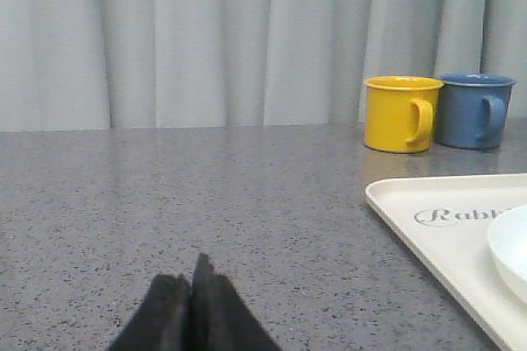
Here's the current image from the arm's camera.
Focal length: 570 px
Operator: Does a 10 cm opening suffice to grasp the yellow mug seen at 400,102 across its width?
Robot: yep
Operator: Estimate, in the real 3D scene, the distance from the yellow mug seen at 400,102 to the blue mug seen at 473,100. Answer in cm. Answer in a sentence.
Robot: The Euclidean distance from the yellow mug seen at 400,102 to the blue mug seen at 473,100 measures 7.5 cm.
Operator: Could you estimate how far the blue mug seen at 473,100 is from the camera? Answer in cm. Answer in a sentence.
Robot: The camera is separated from the blue mug seen at 473,100 by 56.9 cm.
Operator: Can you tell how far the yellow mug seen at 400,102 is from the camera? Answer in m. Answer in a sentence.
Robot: The estimated depth of the yellow mug seen at 400,102 from the camera is 0.561 m.
